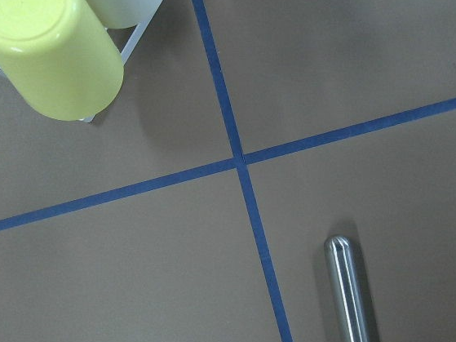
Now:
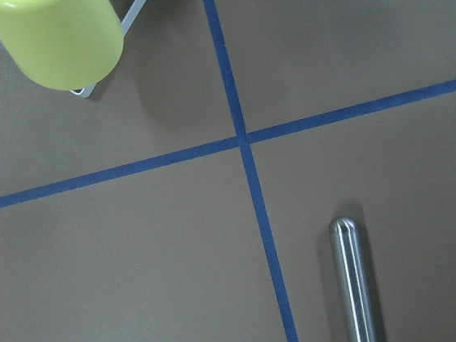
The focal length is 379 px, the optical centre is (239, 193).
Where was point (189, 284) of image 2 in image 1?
[189, 301]
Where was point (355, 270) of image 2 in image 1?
[350, 288]
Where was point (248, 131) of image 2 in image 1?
[244, 152]
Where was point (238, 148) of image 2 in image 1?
[235, 170]
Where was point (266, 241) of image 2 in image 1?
[263, 258]
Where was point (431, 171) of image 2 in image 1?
[423, 189]
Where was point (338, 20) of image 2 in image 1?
[330, 46]
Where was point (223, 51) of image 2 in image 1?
[219, 77]
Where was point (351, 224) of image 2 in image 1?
[346, 242]
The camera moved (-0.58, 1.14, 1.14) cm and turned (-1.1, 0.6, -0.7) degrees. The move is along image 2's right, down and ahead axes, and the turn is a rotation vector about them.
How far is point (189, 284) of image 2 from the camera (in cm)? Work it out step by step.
In image 1: (189, 301)
Lens distortion: small
Without the rotation = (189, 301) rotated by (1.1, -0.6, 0.7) degrees = (184, 293)
Parallax in y = 293 - 284 = 9 px, too small to triangulate
Depth by eye ≈ 34.7 cm
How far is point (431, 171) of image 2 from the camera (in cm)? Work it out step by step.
In image 1: (423, 189)
Lens distortion: small
Without the rotation = (423, 189) rotated by (1.1, -0.6, 0.7) degrees = (418, 184)
Parallax in x = 418 - 431 = -13 px
Pixels from centre = 418 - 239 = 179 px
Depth = (focal length × move right - pixels from centre × move ahead) / parallax = (379 × (-0.58) - 179 × 1.14) / (-13) = (-219.82 - 204.06) / (-13) = -423.88 / (-13) = 32.6 cm
